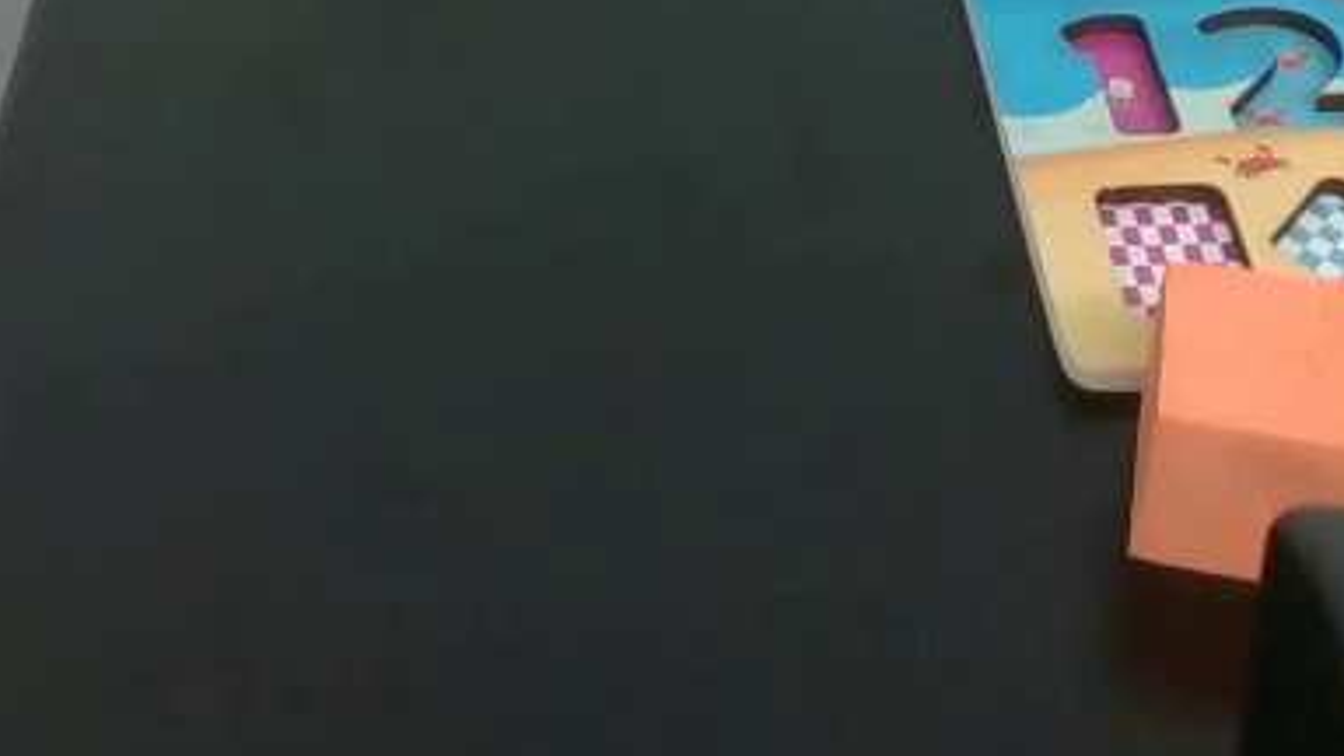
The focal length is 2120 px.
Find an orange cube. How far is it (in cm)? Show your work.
Pixel: (1272, 362)
Edge pixels: (1249, 575), (1286, 276)
Apparent span = √((1286 - 1249)² + (575 - 276)²) = 301 px
Actual span ≈ 4.8 cm
Depth = focal length · actual span / apparent span = 2120 · 4.8 / 301 = 33.8 cm
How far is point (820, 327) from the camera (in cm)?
38.6
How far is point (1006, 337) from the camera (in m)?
0.383
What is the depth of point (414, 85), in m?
0.441
